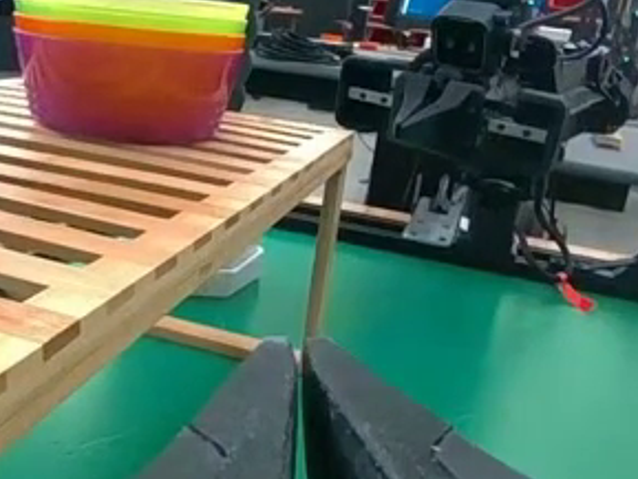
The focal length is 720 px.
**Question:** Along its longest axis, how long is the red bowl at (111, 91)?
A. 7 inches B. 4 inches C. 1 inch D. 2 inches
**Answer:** B.

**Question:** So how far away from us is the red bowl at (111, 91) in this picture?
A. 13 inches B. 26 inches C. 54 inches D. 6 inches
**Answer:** A.

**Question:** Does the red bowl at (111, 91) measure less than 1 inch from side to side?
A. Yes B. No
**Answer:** B.

